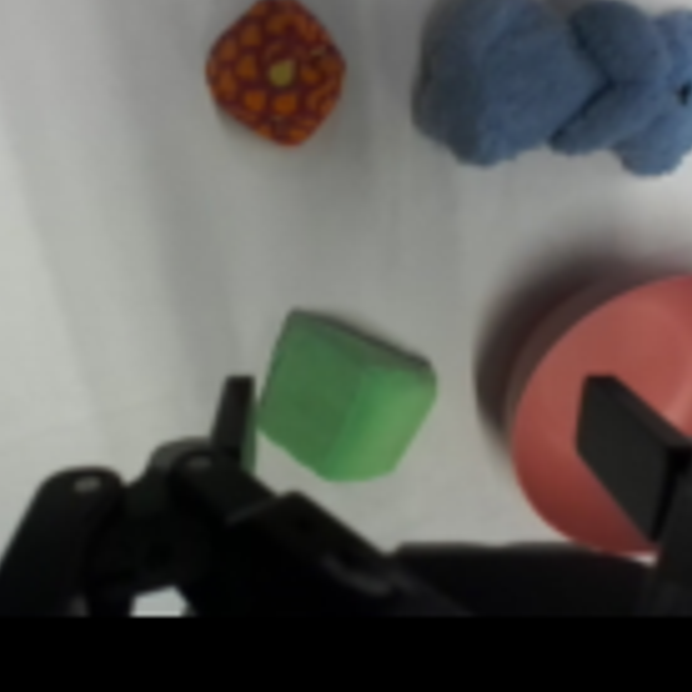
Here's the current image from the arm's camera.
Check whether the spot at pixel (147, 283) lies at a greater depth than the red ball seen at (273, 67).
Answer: yes
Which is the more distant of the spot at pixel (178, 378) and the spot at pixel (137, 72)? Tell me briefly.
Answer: The more distant is the spot at pixel (178, 378).
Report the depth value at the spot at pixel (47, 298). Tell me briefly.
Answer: About 349 mm from the camera.
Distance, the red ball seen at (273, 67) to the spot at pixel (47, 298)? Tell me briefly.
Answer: Somewhere around 196 mm.
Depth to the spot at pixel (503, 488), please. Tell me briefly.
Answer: That's 429 mm.
